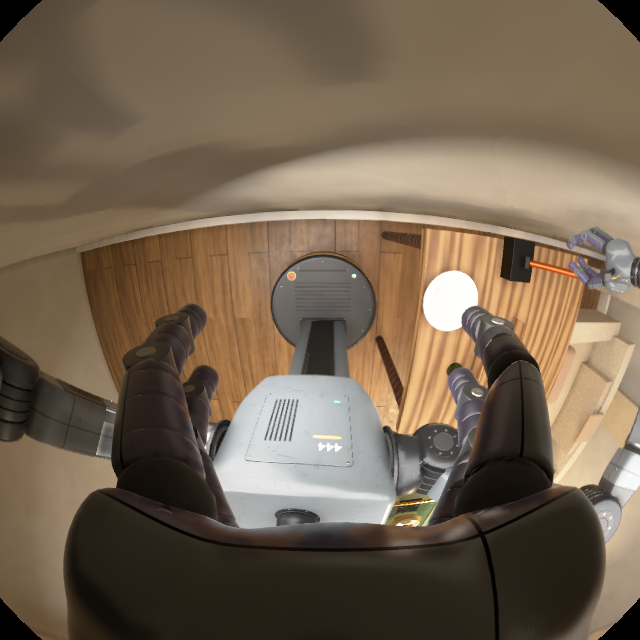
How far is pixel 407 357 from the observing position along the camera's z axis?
1.77 metres

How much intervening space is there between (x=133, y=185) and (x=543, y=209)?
92.7cm

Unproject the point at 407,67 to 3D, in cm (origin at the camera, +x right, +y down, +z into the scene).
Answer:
(5.3, -15.4, 9.4)

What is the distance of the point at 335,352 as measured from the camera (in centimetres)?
105.9

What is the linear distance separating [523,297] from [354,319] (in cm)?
88.5

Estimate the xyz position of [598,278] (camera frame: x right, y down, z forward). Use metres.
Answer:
(0.597, -0.089, 0.306)

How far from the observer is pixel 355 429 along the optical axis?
0.40 m

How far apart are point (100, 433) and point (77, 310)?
2.38 meters

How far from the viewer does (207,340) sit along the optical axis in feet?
5.90

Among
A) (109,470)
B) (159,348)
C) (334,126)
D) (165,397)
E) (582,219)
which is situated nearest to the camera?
(165,397)

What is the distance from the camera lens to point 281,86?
0.413 ft

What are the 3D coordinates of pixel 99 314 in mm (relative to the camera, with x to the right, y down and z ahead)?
(-2080, -52, 1779)

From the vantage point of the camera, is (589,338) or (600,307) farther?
(600,307)

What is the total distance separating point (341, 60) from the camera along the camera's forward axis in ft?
0.31

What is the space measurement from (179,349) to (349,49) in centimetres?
18.0

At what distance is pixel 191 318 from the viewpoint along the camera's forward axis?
12.8 cm

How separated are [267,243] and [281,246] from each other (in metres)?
0.09

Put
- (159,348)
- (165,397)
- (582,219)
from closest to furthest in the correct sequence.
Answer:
(165,397) → (159,348) → (582,219)

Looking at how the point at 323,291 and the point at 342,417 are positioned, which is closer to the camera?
the point at 342,417

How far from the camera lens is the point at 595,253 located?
123.7 centimetres

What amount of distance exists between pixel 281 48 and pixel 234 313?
1.73 m

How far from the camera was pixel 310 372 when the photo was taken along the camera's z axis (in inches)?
36.02

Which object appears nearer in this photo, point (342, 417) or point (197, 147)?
point (197, 147)
